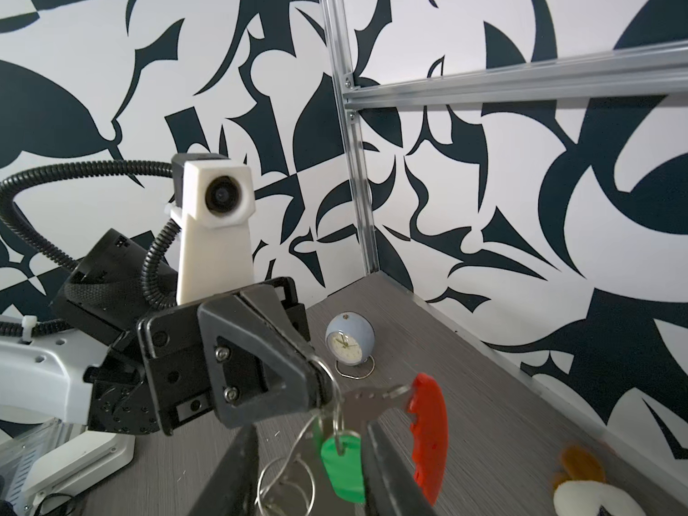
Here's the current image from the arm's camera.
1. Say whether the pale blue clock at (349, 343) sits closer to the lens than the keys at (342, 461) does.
No
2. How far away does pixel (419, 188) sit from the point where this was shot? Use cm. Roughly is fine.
About 62 centimetres from the camera.
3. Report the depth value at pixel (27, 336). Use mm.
226 millimetres or so.
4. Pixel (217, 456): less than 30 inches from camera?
Yes
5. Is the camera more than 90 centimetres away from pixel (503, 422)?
No
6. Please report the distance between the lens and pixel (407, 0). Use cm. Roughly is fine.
It's about 47 centimetres away.
